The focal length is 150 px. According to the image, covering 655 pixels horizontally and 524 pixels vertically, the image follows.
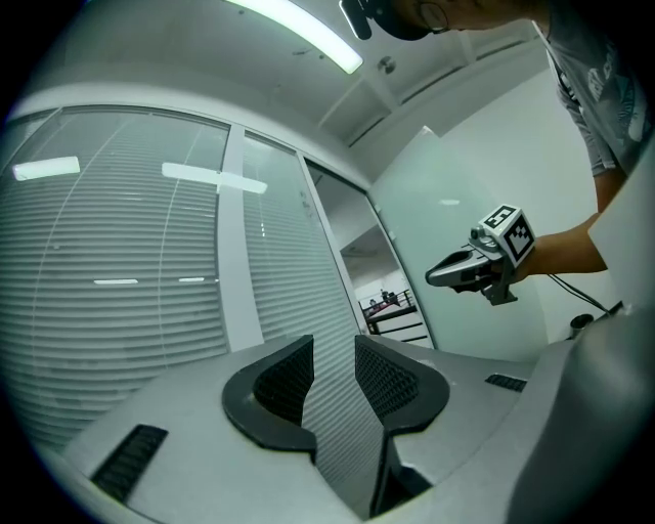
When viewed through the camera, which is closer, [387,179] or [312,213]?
[312,213]

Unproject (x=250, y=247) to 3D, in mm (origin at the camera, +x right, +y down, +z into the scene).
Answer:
(-285, -53, 514)

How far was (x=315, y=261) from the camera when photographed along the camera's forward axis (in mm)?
707

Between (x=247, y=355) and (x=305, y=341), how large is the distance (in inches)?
1.40

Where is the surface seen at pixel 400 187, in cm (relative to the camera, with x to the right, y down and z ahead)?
(82.4, -86.7, 161.2)

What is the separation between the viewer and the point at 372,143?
7.691ft

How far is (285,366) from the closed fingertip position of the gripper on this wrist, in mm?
53

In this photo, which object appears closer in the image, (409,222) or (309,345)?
(309,345)

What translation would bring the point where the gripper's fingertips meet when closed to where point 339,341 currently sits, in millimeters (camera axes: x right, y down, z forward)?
(30, 276, 487)

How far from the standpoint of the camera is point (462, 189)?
115.9 cm

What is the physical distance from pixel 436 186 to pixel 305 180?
1.352m

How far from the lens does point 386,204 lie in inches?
69.79

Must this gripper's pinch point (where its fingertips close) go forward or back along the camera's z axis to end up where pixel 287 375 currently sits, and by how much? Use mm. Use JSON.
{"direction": "back", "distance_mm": 43}

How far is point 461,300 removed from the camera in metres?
1.238

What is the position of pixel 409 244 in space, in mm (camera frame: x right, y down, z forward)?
(883, -198, 1593)

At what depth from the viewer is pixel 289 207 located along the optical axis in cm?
74.0

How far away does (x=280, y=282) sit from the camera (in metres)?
0.546

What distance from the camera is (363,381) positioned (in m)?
0.085

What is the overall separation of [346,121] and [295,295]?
3227 mm

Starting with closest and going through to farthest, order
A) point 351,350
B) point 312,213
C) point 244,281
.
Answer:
point 244,281, point 351,350, point 312,213

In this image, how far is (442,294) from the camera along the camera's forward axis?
1369mm

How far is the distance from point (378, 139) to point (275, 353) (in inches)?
127.71

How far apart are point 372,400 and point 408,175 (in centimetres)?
201.2

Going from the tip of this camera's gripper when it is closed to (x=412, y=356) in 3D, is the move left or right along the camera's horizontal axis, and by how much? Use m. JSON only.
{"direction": "right", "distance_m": 0.031}

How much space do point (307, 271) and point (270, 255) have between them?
0.169 meters

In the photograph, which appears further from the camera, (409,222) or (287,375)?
(409,222)

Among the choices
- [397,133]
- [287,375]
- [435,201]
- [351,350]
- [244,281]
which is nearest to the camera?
[287,375]
